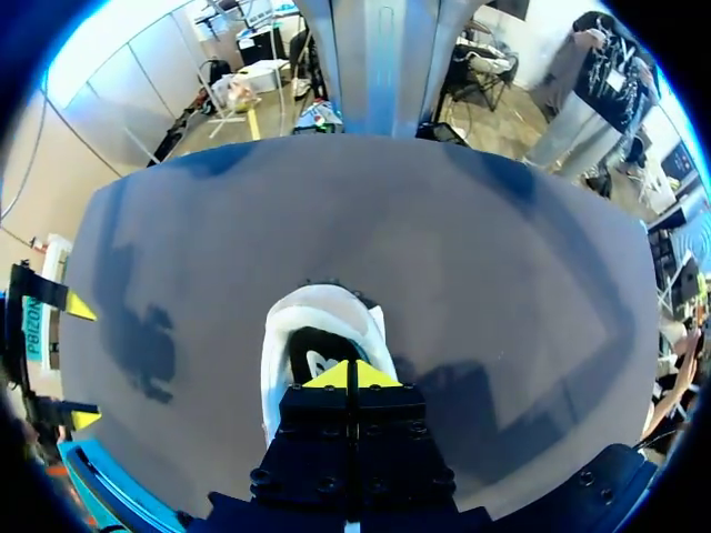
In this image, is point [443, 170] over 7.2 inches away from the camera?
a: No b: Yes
b

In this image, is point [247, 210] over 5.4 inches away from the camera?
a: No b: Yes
b

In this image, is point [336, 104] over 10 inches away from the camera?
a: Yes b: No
a

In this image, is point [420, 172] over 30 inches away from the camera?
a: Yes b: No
b

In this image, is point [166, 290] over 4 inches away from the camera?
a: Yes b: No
a

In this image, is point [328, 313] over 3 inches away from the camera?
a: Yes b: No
a

